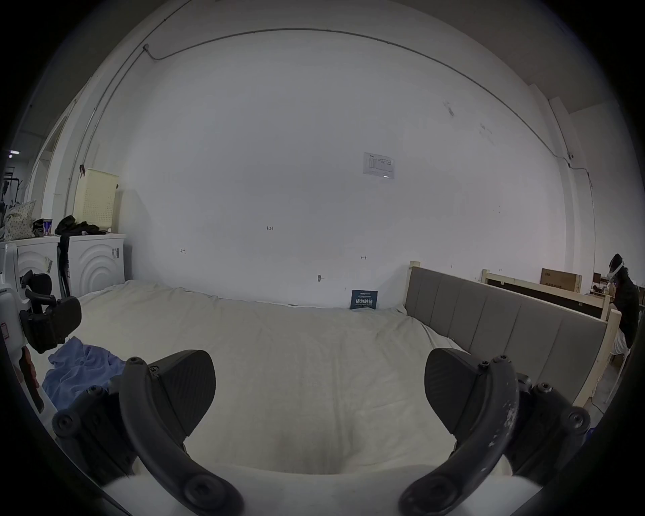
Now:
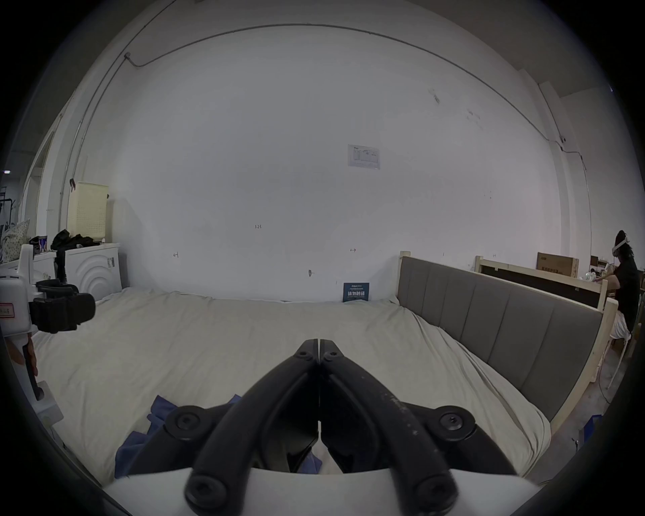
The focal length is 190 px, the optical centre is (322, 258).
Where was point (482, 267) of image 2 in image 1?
[488, 281]
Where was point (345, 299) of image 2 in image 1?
[352, 307]
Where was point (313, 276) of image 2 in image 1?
[322, 282]
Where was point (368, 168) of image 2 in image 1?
[382, 176]
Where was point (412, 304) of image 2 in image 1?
[420, 314]
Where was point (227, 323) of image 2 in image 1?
[233, 323]
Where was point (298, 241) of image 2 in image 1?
[309, 245]
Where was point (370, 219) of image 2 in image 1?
[381, 228]
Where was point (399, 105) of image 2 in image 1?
[414, 116]
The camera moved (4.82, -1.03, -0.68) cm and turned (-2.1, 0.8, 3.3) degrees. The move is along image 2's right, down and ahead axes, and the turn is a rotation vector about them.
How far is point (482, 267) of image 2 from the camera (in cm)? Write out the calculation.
Match in image 1: (488, 281)
Lens distortion: too large to triangulate
Depth by eye ≈ 126.5 cm
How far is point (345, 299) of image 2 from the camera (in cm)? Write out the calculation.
Match in image 1: (352, 307)
Lens distortion: small
Without the rotation = (352, 307) rotated by (2.1, -0.8, -3.3) degrees = (352, 298)
Shift in x = 352 - 345 = 7 px, too small to triangulate
Depth by eye ≈ 124.1 cm
